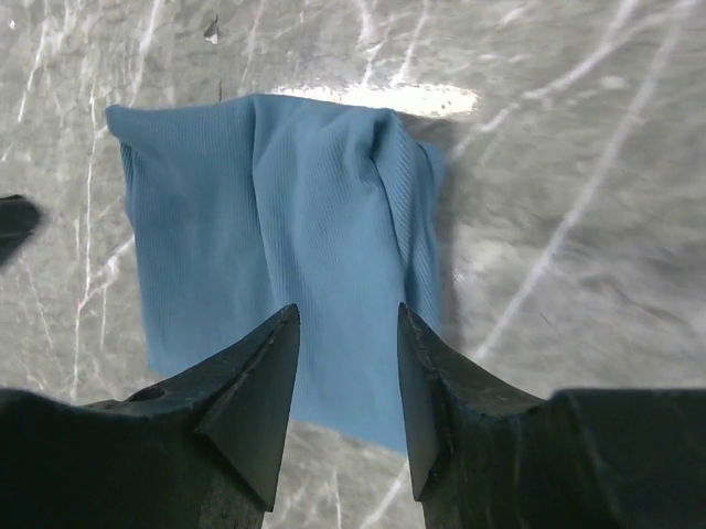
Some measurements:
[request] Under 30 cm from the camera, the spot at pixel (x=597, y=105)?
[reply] yes
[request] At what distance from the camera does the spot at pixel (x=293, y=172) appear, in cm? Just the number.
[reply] 21.6
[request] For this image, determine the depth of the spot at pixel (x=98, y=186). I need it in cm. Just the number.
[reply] 30.8
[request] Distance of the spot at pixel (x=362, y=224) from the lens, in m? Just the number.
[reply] 0.207
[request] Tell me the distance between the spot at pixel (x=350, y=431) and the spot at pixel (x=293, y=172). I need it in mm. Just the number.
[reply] 139
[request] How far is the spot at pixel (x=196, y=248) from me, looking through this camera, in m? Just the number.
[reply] 0.253
